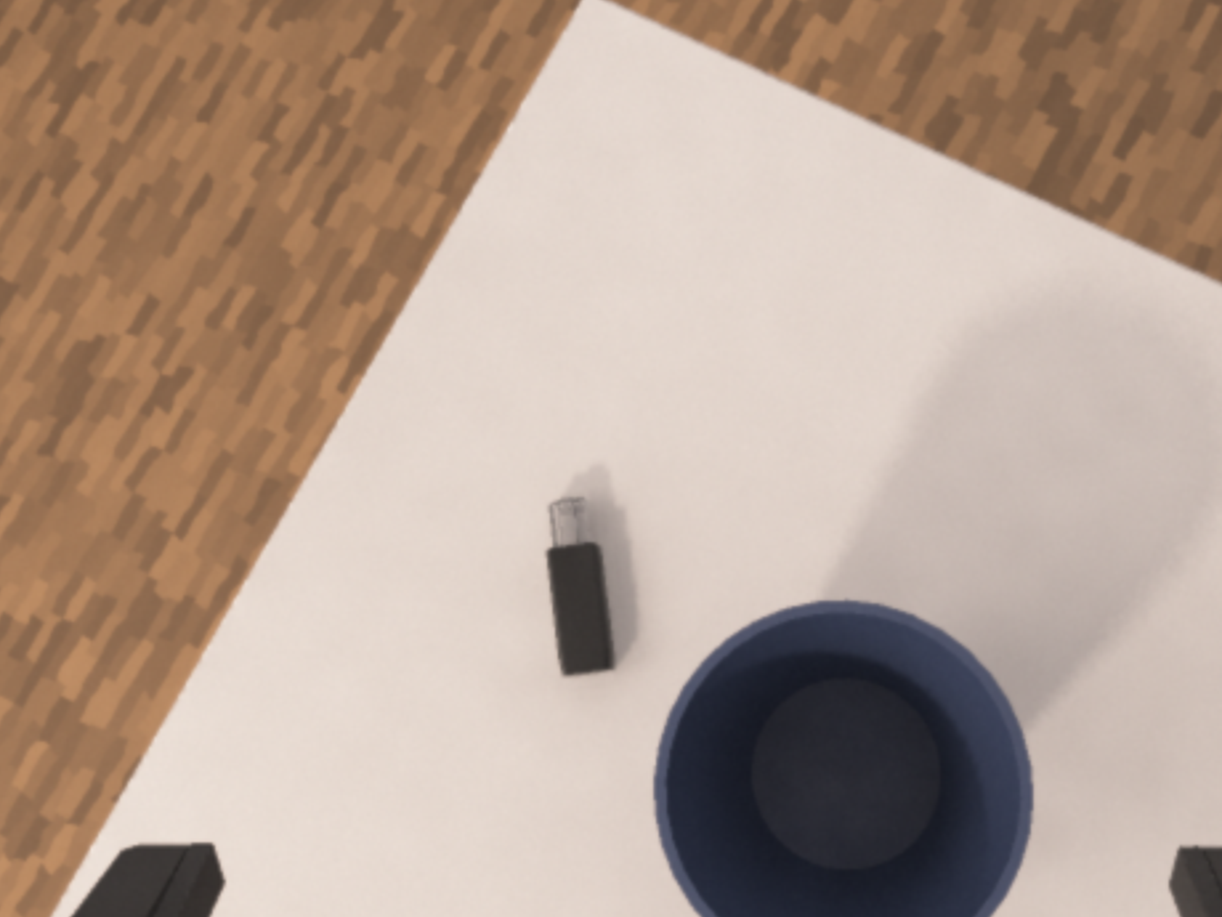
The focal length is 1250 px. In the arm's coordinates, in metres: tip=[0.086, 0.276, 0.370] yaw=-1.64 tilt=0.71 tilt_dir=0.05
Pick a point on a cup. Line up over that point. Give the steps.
Cup: pixel (843, 793)
Spot straight below the gripper: (813, 759)
Gap right in the picture ≈ 0.010 m
Gap up in the picture ≈ -0.010 m
Picture right, in the arm's axes = (cos(yaw), sin(yaw)) = (cos(-1.64), sin(-1.64)) = (-0.069, -0.998)
Picture up, in the arm's axes = (-sin(yaw), cos(yaw)) = (0.998, -0.069)
Move = gap right · picture right + gap up · picture up = 0.010 · (-0.069, -0.998) + (-0.010) · (0.998, -0.069) = (-0.011, -0.009) m
New position = tip + move = (0.086, 0.276) + (-0.011, -0.009) = (0.075, 0.267) m
Length of the move = √((-0.011)² + (-0.009)²) = 0.014 m
Lined up before moving (within 0.02 m)? 0.014 < 0.02, so yes
